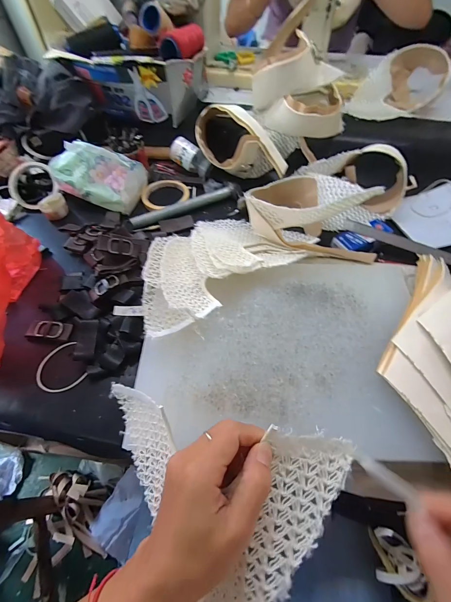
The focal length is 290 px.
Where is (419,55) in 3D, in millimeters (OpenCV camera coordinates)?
(447, -566, 671)

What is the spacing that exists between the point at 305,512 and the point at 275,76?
637 millimetres

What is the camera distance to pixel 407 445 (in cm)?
30.0

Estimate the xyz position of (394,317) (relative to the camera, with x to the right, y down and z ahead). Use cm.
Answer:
(22.6, 2.2, 38.8)

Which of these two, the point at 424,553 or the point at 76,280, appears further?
the point at 76,280

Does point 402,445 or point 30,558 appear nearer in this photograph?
point 402,445

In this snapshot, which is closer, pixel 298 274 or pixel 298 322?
pixel 298 322

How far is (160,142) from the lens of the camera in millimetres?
664

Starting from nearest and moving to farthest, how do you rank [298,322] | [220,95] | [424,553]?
[424,553] < [298,322] < [220,95]

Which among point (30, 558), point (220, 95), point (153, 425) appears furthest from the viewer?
point (30, 558)

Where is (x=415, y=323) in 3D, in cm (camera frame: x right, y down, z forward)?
(23.2, 2.8, 35.6)

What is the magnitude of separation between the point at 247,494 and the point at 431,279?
38.7 centimetres

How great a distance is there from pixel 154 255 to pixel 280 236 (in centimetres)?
20.4

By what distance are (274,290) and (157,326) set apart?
171 millimetres

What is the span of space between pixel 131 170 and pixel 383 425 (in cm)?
56.0

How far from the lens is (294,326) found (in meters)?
0.38

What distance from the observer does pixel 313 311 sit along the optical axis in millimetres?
393

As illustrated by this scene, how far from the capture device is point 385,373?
0.34 m

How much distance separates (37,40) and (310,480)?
2.24 meters

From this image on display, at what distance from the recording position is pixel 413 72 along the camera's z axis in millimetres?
677

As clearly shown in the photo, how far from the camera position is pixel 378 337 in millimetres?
373

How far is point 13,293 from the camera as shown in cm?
45.8

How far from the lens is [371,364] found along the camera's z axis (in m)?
0.35
